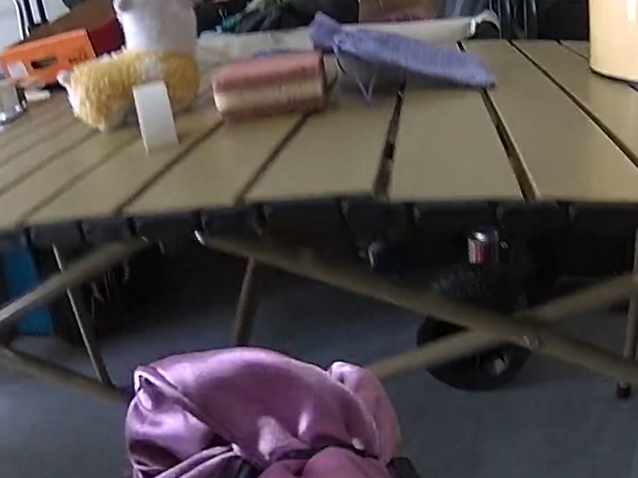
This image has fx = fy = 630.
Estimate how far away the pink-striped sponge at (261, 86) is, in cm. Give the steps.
Real size ~ 7.7 cm
Endpoints: (212, 94), (328, 76)
Size in the image = sqrt((328 - 212)**2 + (94 - 76)**2) = 117 px
Distance = focal length * real size / size in the image = 630 * 7.7 / 117 = 41.5 cm
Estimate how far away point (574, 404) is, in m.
0.853
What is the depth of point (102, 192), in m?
0.305
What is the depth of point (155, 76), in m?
0.435
